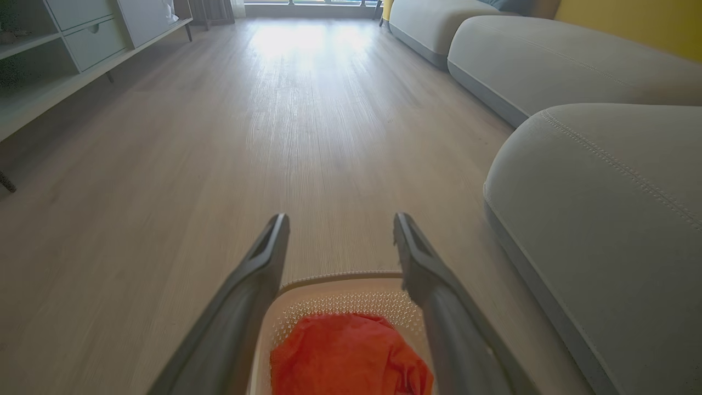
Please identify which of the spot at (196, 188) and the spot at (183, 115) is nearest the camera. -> The nearer one is the spot at (196, 188).
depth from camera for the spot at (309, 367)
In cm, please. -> Roughly 39.5 cm.
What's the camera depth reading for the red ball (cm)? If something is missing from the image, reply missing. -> missing
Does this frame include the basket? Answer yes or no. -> yes
